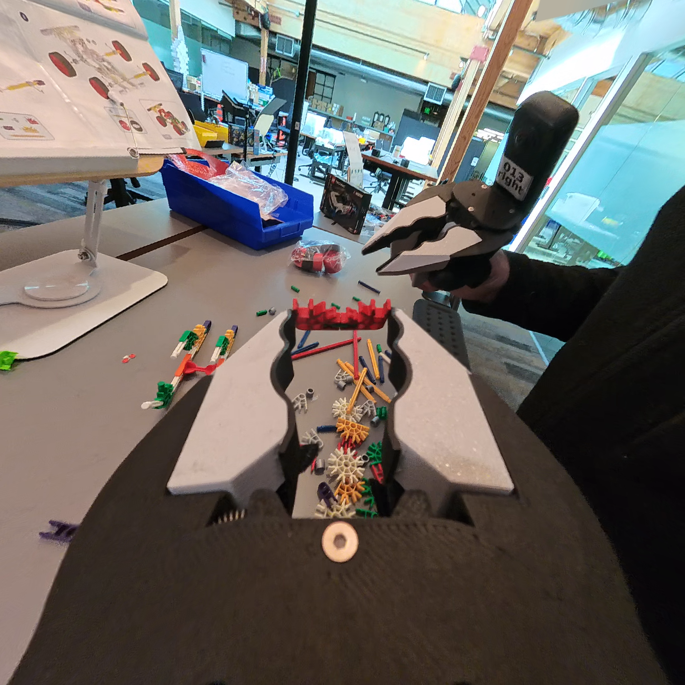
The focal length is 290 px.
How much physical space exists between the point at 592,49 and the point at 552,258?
2675 millimetres

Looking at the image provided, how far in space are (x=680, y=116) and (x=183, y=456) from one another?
13.154 feet

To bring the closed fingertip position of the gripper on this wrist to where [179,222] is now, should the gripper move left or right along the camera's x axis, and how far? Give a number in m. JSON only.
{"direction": "left", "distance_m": 0.366}

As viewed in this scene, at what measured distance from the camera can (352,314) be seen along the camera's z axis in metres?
0.14

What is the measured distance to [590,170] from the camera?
305.1 cm

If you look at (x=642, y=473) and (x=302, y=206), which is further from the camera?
(x=302, y=206)

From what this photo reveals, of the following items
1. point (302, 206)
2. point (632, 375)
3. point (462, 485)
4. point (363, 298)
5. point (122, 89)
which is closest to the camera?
point (462, 485)

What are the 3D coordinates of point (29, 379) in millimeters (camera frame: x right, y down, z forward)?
(-309, 37, 284)

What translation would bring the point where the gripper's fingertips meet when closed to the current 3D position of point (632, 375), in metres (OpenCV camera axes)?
(0.206, 0.039, 0.053)

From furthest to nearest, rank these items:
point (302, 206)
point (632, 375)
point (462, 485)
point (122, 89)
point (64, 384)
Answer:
point (302, 206), point (122, 89), point (64, 384), point (632, 375), point (462, 485)

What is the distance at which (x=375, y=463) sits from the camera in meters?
0.30

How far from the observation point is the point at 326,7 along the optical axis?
499.7 centimetres

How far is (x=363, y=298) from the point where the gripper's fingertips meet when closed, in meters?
0.44

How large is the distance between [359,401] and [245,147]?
318.9 centimetres

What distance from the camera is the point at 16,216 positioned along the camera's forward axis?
2.25 m

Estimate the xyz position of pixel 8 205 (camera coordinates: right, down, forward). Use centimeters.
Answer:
(-271.1, -110.9, 232.9)

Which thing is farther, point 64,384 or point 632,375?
point 64,384

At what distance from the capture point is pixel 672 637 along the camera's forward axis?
163 millimetres

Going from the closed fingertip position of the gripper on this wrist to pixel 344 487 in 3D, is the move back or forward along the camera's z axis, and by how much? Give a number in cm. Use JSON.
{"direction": "forward", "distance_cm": 12.2}

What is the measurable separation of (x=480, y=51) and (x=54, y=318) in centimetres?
730.9

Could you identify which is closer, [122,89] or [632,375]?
[632,375]

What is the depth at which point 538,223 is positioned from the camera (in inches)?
148.37

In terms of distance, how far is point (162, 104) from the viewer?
0.42 metres

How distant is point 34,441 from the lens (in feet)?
0.80

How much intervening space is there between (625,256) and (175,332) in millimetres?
3231

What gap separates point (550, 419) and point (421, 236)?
0.21 m

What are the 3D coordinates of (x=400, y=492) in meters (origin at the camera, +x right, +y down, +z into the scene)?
(0.056, 0.146, 0.281)
